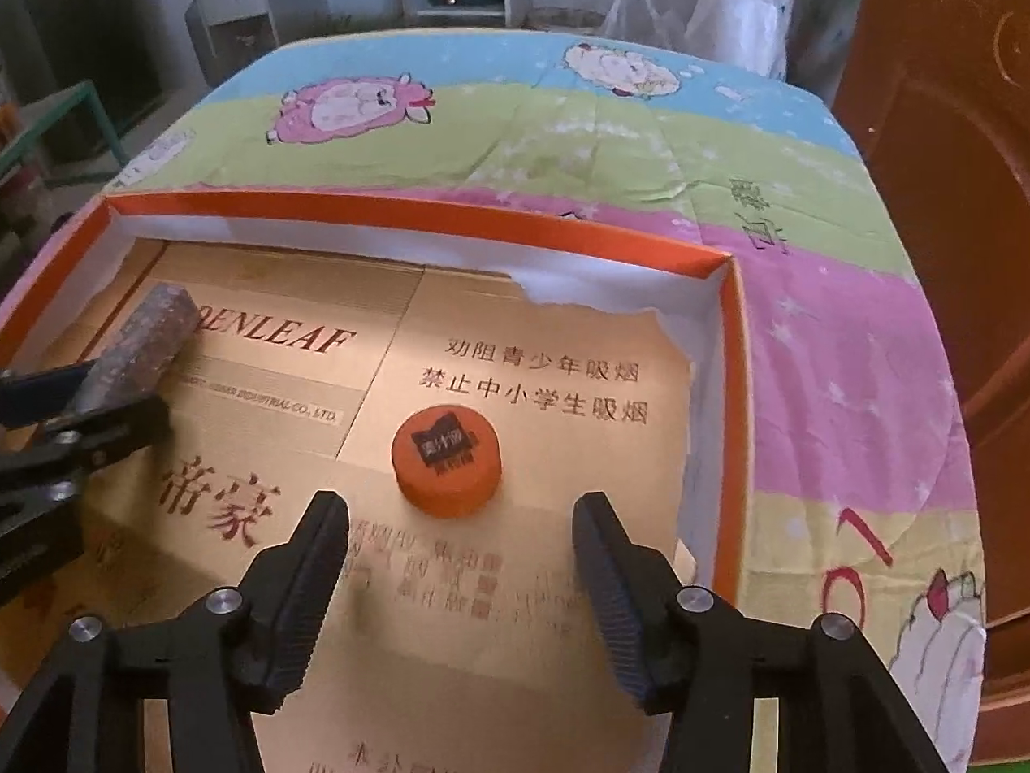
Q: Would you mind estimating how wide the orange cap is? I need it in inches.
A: 1.1 in.
